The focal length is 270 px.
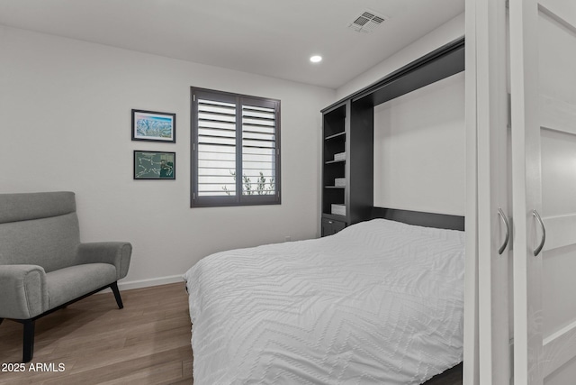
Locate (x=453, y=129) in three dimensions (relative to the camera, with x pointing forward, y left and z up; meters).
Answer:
(2.48, -1.51, 0.58)

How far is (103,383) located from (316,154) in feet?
11.0

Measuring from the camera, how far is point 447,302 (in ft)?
4.67

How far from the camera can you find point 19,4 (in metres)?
2.29

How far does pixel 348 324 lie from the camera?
3.97ft

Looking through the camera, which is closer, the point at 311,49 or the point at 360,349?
the point at 360,349

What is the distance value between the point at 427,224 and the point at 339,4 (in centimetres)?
214

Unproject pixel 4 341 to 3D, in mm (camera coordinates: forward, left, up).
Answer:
(2023, 2122, -1110)

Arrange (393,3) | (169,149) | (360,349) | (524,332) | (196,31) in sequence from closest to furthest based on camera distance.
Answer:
(524,332)
(360,349)
(393,3)
(196,31)
(169,149)

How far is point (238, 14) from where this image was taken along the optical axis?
95.0 inches

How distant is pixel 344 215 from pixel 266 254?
1.50 meters

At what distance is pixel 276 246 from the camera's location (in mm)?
2449

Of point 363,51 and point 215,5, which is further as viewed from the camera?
point 363,51

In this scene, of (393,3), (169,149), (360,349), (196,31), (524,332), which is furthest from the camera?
(169,149)

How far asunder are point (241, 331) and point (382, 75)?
10.4 ft

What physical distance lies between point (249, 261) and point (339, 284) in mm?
718

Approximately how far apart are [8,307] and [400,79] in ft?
11.5

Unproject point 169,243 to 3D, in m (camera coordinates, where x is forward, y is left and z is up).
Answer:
(3.25, 1.42, -0.62)

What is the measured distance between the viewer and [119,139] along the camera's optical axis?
302 cm

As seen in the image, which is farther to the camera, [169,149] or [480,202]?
[169,149]

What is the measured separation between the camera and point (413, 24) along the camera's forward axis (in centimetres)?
252

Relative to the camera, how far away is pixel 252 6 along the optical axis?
2.30 metres

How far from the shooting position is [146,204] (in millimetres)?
3141
